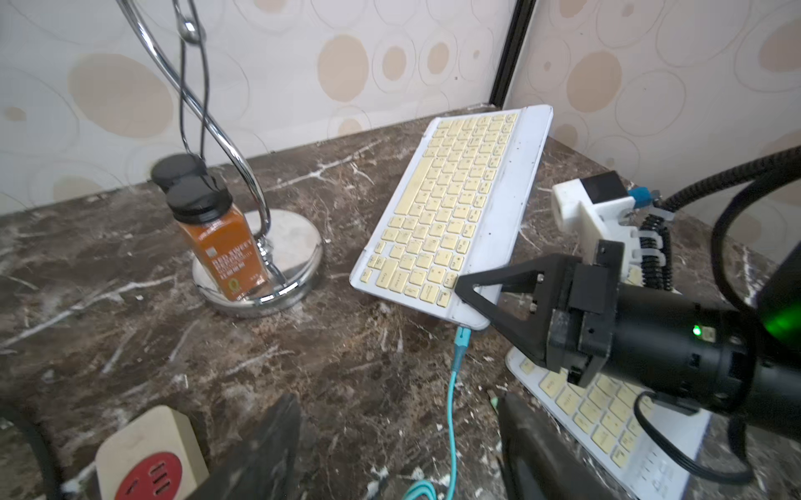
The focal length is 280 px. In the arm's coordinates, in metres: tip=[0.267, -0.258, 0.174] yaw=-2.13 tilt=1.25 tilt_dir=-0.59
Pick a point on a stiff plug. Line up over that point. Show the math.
Stiff plug: at (463, 338)
Where the gripper would land: (381, 485)
Offset right in the picture ≈ 0.059 m
Offset up in the picture ≈ 0.076 m
Picture right, in the arm's axes = (cos(yaw), sin(yaw)) = (cos(-2.13), sin(-2.13)) = (-0.531, -0.848)
Picture up, in the arm's axes = (-sin(yaw), cos(yaw)) = (0.848, -0.531)
Move = offset right · picture right + offset up · picture up = 0.059 · (-0.531, -0.848) + 0.076 · (0.848, -0.531) = (0.033, -0.090) m
Target = tip + move = (0.267, -0.258) + (0.033, -0.090) = (0.300, -0.348) m
Distance to move = √(0.033² + (-0.090)²) = 0.096 m
Lined up before the move (within 0.02 m)? 0.096 ≥ 0.02, so no
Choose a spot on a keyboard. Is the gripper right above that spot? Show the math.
Keyboard: at (455, 206)
Where the gripper would land: (381, 485)
Offset right in the picture ≈ 0.065 m
Offset up in the picture ≈ 0.199 m
Picture right, in the arm's axes = (cos(yaw), sin(yaw)) = (cos(-2.13), sin(-2.13)) = (-0.531, -0.848)
Picture up, in the arm's axes = (-sin(yaw), cos(yaw)) = (0.848, -0.531)
Move = offset right · picture right + offset up · picture up = 0.065 · (-0.531, -0.848) + 0.199 · (0.848, -0.531) = (0.134, -0.161) m
Target = tip + move = (0.267, -0.258) + (0.134, -0.161) = (0.401, -0.419) m
Distance to move = √(0.134² + (-0.161)²) = 0.209 m
Lined up (within 0.02 m)? 0.209 ≥ 0.02, so no
